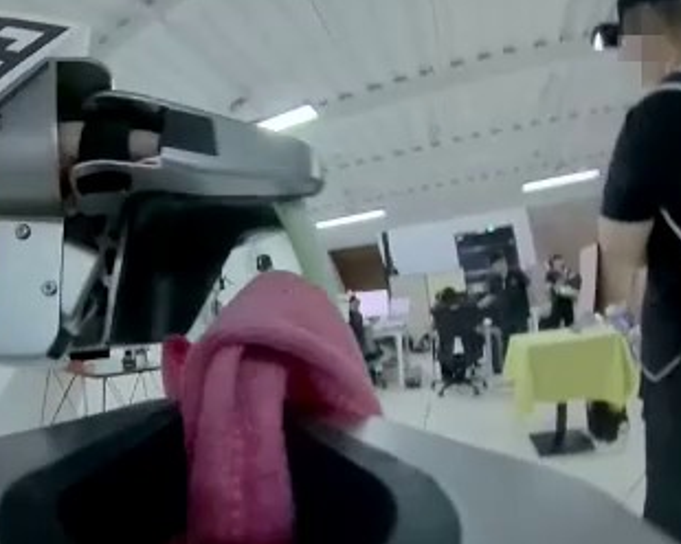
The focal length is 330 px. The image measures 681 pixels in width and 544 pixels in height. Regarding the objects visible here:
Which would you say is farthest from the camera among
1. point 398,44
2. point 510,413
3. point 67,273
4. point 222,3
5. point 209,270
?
point 510,413

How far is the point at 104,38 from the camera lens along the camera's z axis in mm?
1651

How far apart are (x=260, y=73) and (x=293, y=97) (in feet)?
1.555

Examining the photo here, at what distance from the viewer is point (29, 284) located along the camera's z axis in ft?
0.251

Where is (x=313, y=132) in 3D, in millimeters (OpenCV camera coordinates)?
(-252, -1556, 3546)

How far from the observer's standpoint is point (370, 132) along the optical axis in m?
3.680

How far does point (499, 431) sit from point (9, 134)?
11.033ft

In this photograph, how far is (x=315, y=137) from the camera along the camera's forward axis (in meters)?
3.648

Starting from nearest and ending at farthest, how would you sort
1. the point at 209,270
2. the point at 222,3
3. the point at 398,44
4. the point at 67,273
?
the point at 67,273
the point at 209,270
the point at 222,3
the point at 398,44

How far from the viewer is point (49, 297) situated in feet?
0.264

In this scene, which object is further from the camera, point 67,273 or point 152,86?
point 152,86

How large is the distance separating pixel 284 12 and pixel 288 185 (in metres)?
2.444

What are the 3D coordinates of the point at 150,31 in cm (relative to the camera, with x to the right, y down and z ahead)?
(-112.6, -157.0, 155.3)

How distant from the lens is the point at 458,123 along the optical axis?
11.756 feet

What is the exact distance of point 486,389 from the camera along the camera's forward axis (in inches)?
165.22

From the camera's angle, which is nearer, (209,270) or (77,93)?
(77,93)

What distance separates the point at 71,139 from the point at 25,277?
2.15 inches

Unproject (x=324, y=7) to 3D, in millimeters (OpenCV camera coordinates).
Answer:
(1, -1760, 1865)

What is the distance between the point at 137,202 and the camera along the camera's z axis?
0.364ft

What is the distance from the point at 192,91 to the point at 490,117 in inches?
123.66

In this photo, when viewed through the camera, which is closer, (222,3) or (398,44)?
(222,3)

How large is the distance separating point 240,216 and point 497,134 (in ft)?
14.786

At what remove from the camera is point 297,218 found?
0.155m
